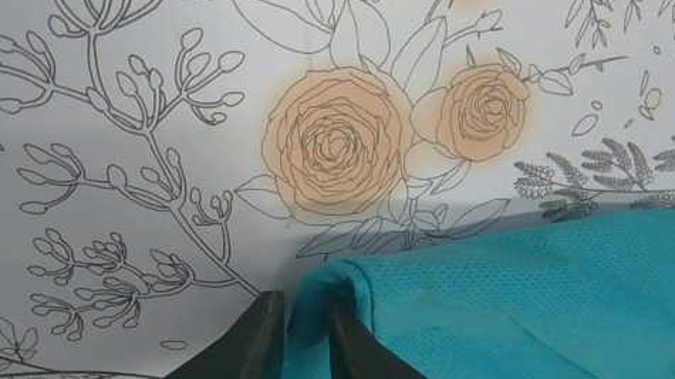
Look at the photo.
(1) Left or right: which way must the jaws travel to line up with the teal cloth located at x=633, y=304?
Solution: Right, no doubt.
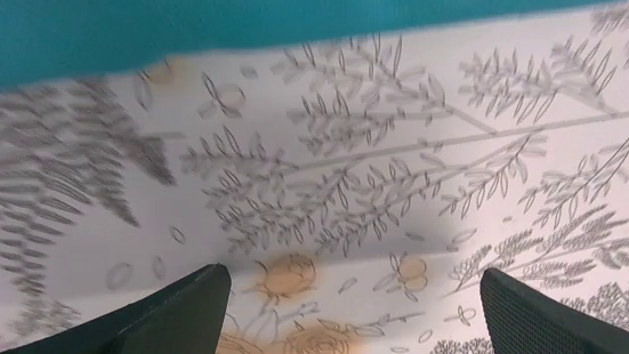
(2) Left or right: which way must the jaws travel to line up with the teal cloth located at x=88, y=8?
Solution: Left, no doubt.
